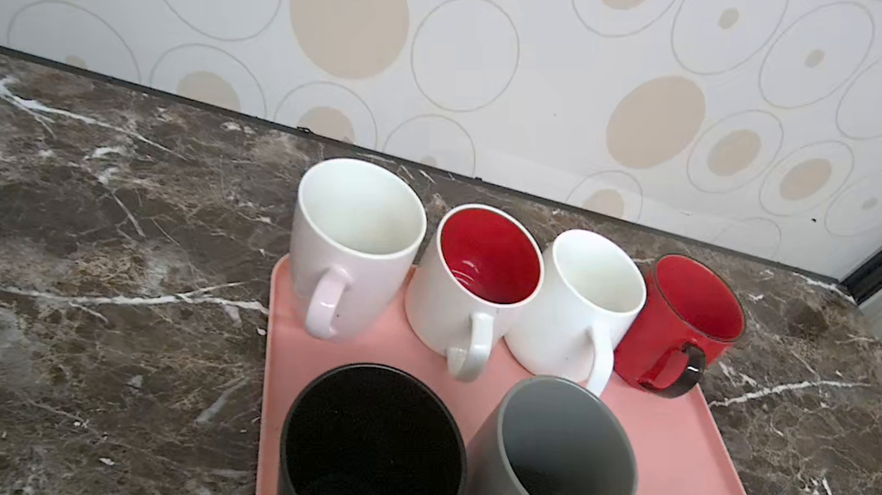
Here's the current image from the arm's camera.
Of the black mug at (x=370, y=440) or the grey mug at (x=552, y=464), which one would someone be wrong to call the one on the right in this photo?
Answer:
the black mug
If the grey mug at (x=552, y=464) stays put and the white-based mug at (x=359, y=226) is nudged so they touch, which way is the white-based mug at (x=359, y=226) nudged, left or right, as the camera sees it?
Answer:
right
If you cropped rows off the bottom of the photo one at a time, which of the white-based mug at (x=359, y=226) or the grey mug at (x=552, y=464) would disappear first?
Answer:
the grey mug
